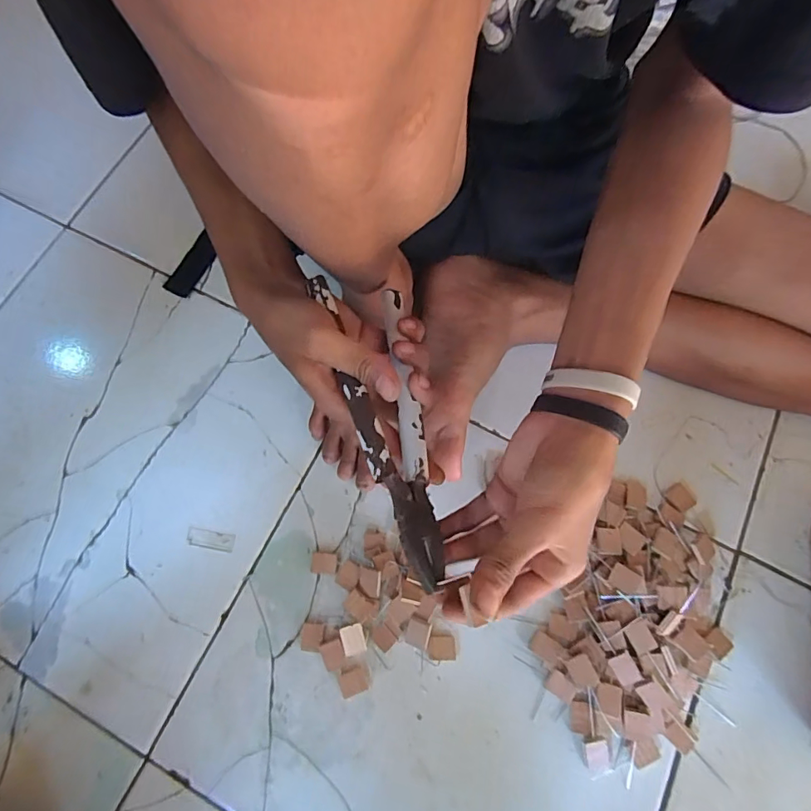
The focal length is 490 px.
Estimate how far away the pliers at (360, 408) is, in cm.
32.3
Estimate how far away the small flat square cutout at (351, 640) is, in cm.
43.5
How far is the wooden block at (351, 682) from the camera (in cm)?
43.0
